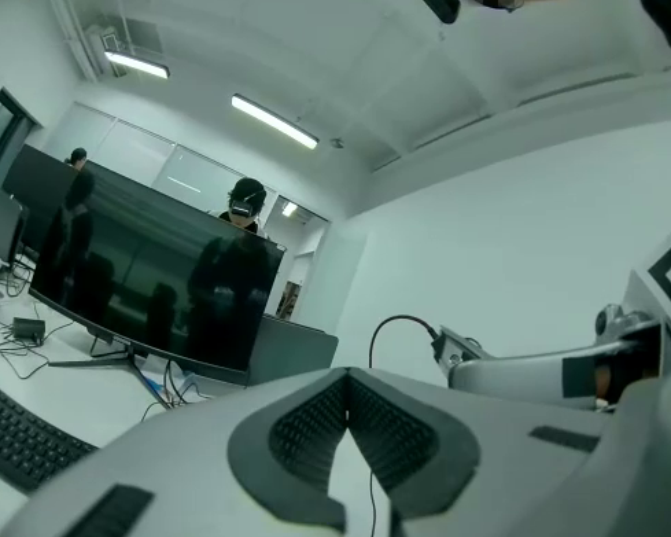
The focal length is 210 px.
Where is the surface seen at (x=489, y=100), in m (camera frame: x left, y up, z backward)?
(-1.480, 1.659, -1.380)

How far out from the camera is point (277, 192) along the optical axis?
114.01 inches

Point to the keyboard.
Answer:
(4, 431)

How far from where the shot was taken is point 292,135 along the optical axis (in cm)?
222.9

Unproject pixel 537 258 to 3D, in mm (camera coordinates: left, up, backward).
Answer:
(-1141, 55, -876)

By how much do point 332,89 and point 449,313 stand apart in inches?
112.85

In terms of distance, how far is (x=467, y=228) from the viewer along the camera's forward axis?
1365mm

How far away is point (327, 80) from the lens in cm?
208.2

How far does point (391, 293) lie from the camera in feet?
6.007

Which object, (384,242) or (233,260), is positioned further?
(384,242)

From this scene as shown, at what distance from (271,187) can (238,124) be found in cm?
112.7

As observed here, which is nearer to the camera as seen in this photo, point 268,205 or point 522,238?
point 522,238

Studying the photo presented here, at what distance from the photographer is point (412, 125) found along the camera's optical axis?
2.340m

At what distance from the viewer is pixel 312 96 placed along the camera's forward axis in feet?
7.828

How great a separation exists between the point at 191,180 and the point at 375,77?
2.662 metres

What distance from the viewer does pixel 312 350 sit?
0.684 meters

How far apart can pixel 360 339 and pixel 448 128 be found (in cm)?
273.2

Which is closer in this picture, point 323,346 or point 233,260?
point 233,260
